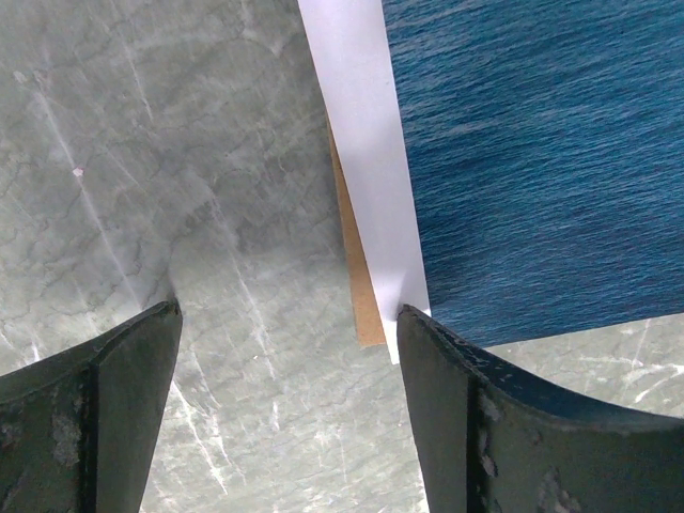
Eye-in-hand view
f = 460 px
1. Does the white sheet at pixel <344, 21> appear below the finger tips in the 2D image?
no
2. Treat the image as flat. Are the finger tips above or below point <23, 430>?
above
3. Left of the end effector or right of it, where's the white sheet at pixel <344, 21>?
right
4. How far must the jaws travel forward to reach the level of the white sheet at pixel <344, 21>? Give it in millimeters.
22 millimetres
